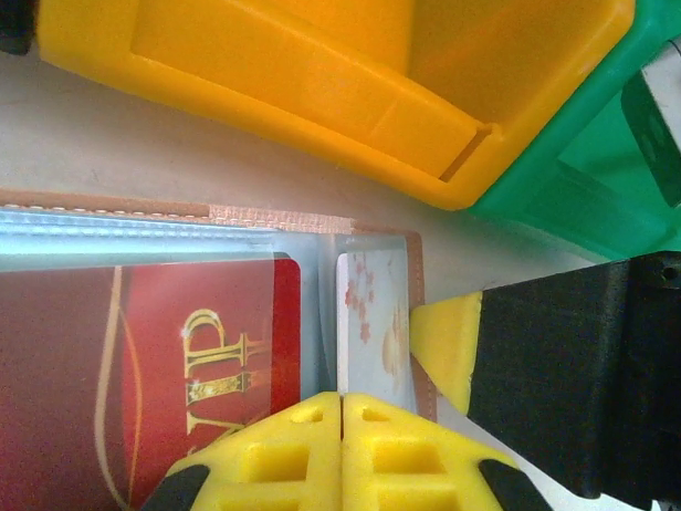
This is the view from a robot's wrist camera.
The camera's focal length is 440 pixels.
Now determine: the pale blossom card located at <369, 311> or the surface at <200, 236>, which is farther from the camera?
pale blossom card located at <369, 311>
Roughly how far is the open card holder located at <316, 301> from the yellow bin located at <315, 56> in the actual scene? In cm, please. Leave out the unit.
6.6
What is the depth value of the open card holder located at <316, 301>? In cm, please. Leave out the unit.
12.8
Need the farther of the surface at <295, 215> and the desk located at <94, 145> from the camera.
surface at <295, 215>
Compare the depth of the yellow bin located at <315, 56> and the surface at <233, 141>. Which is farther?
surface at <233, 141>
Tell me the distance between the camera and the red card located at <205, 367>. In cm, please. Leave out the unit.
10.5
